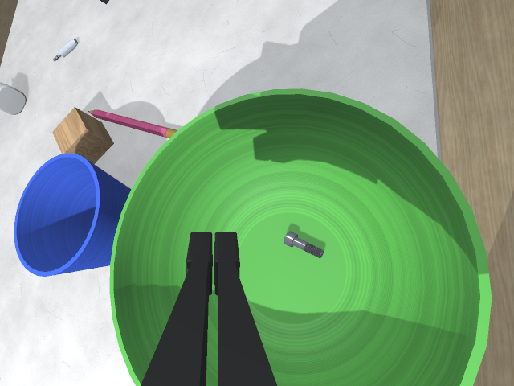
Q1. pointing at the plug at <6, 98>: required horizontal and vertical move
In millimeters, please.
A1. left 257, up 27

Q2. Looking down the gripper's axis, how far ahead of the tips is the bolt in millimeters? Digits only.
A2. 58

Q3. Could you tell me the side and height adjustment to line the gripper up with the plug at <66, 49> in millimeters?
A3. left 181, up 83

Q4. How far would my fingertips travel in a straight line to get to the bowl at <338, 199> in millimeters? Digits only.
A4. 101

